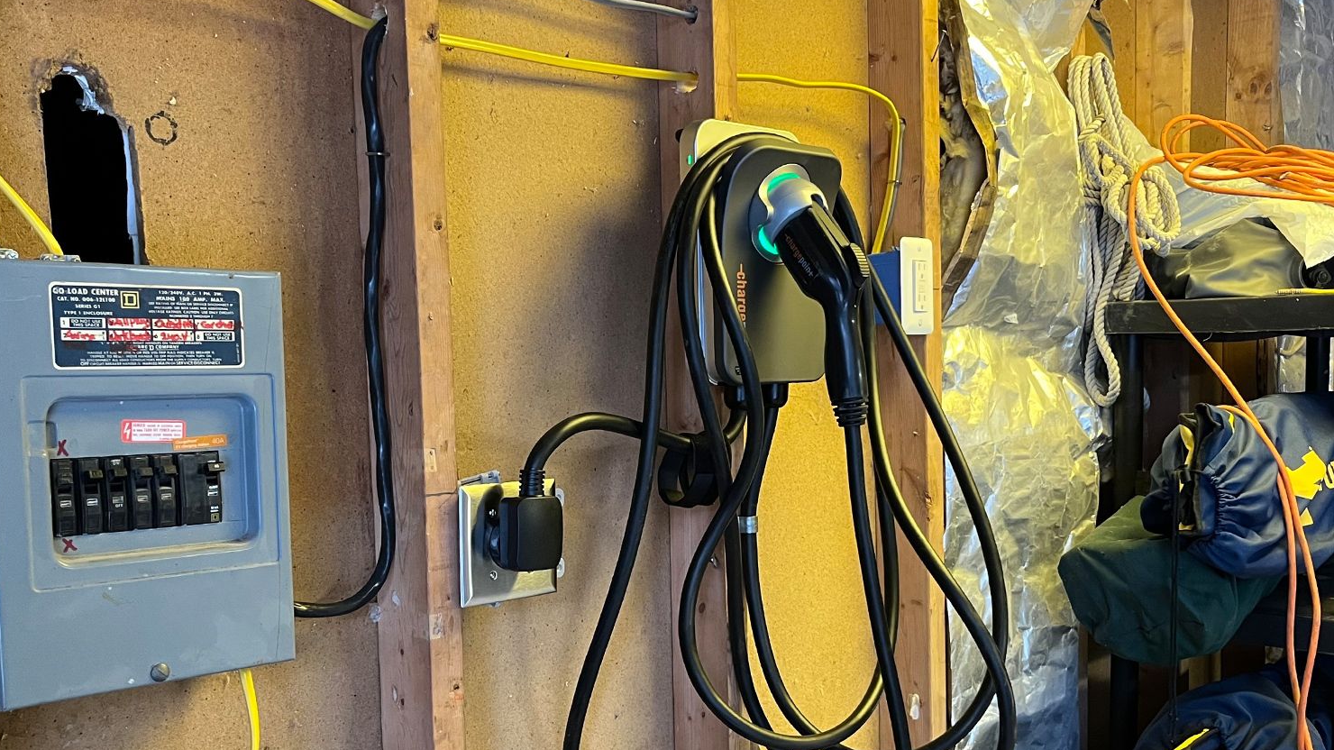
> Please estimate how far the white coiled rope at (1111,213) lies from the black electrical cable at (743,542). I need it in m. No need to be exact.
about 0.9 metres
> Range to the white coiled rope at (1111,213), in m? No need to be exact.
about 1.9 metres
> How long is the white coiled rope at (1111,213) in actual size, in m? No need to be exact.
about 0.5 metres
> Is the white coiled rope at (1111,213) more than 0.3 metres in width?
no
